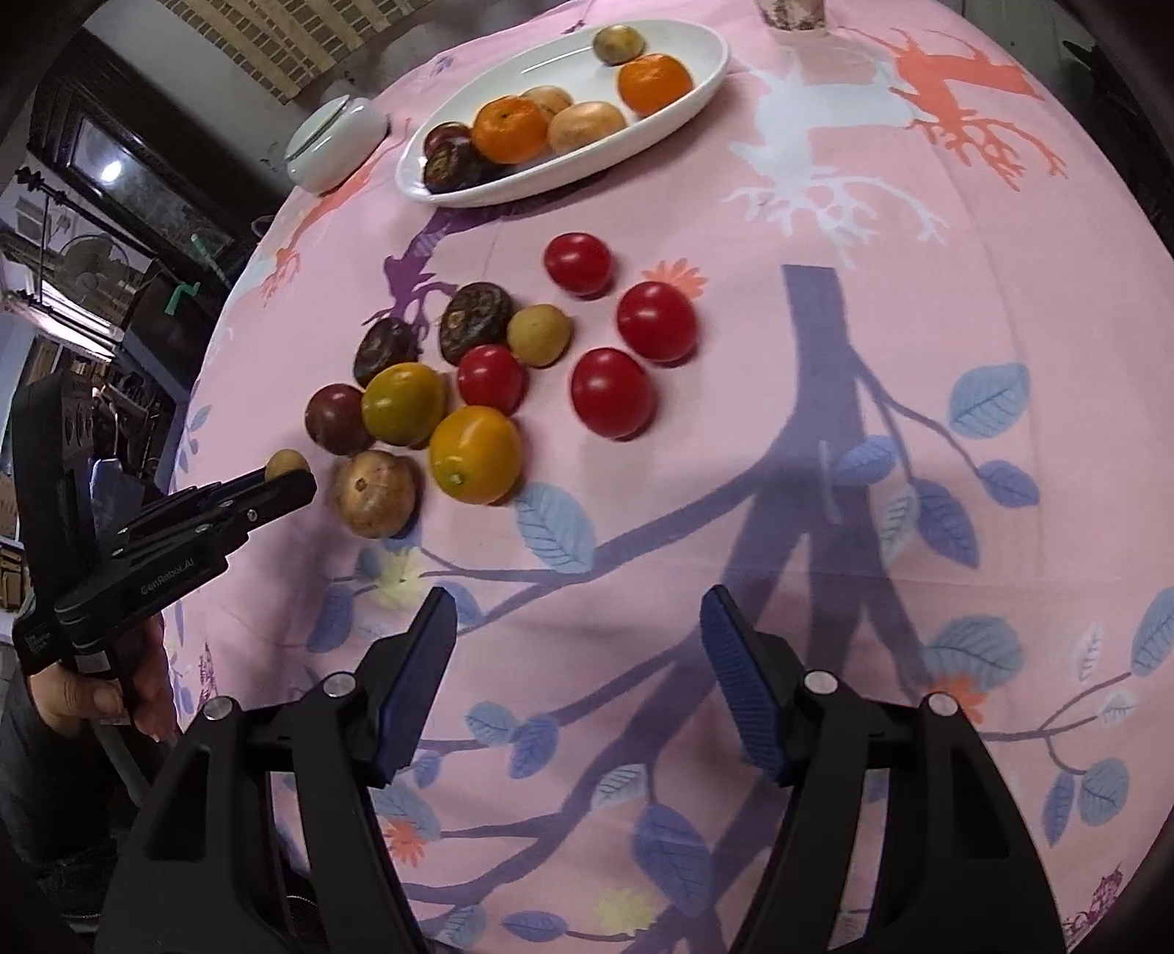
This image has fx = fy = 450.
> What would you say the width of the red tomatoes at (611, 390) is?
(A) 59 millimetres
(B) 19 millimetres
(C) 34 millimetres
(C)
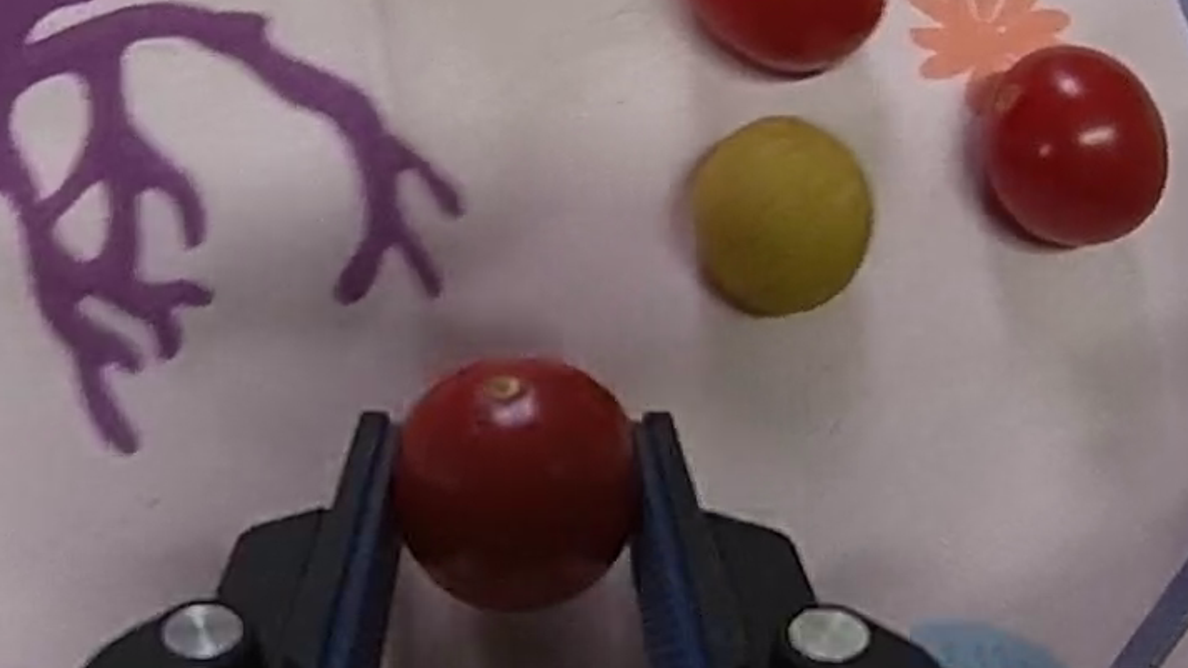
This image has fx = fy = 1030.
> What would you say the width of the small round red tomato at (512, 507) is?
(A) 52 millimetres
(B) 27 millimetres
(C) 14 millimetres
(B)
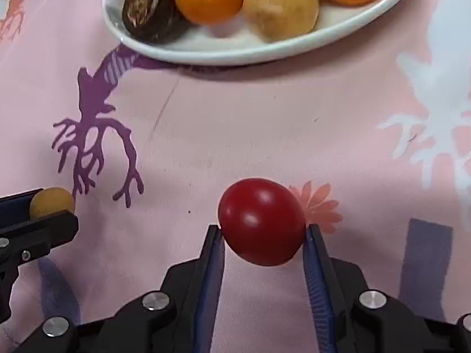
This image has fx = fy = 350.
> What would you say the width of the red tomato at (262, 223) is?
31 millimetres
